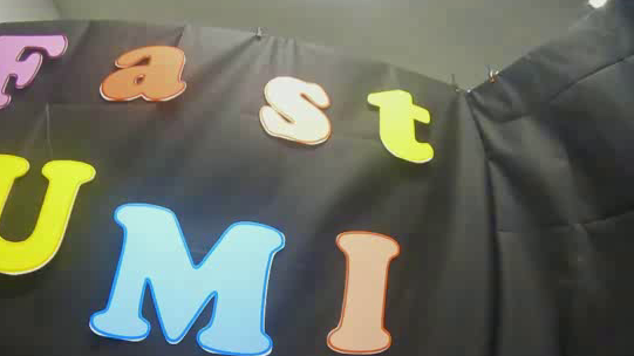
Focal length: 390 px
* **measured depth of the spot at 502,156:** 105.5 cm
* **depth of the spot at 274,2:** 133.7 cm
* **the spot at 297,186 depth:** 82.2 cm
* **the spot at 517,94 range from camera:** 109.9 cm
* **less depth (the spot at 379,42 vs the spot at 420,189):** the spot at 420,189
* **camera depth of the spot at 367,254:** 80.9 cm
